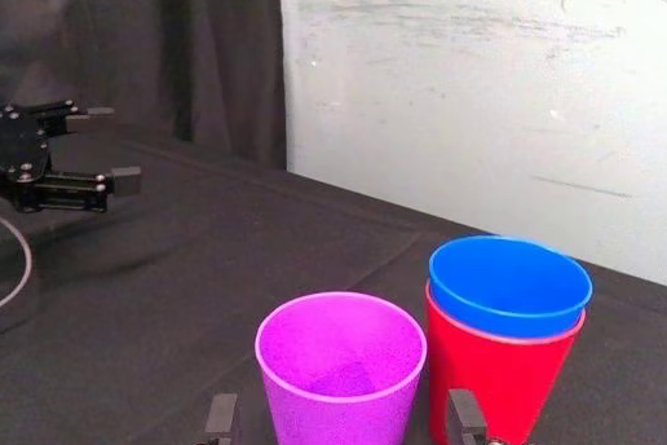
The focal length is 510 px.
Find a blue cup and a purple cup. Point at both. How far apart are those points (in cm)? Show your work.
Blue cup: pixel (507, 286), depth ≈ 24.6 cm
Purple cup: pixel (340, 355), depth ≈ 23.0 cm
Offset across the image ≈ 8.7 cm
Depth offset = 24.6 - 23.0 = 1.6 cm
Straight-line distance = √(offset across the image² + depth offset²) = √(8.7² + 1.6²) = 8.8 cm
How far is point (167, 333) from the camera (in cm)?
32.8
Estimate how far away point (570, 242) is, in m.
0.689
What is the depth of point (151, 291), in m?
0.372
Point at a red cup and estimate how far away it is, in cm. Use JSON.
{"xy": [509, 373], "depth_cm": 20.0}
